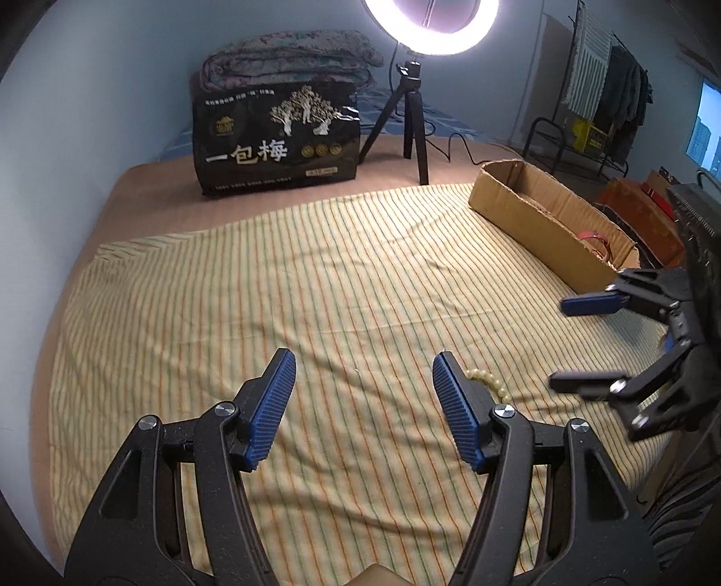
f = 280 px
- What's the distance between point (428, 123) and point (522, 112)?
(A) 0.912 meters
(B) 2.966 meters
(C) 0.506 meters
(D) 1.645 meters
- (D) 1.645 meters
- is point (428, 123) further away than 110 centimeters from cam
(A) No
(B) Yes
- (A) No
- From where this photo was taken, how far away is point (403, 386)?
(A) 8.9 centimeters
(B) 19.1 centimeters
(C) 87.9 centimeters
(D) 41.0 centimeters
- (B) 19.1 centimeters
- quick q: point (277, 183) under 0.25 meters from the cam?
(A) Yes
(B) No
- (B) No
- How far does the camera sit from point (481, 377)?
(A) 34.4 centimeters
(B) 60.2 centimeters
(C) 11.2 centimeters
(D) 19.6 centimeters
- (D) 19.6 centimeters
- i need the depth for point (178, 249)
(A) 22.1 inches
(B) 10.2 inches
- (B) 10.2 inches
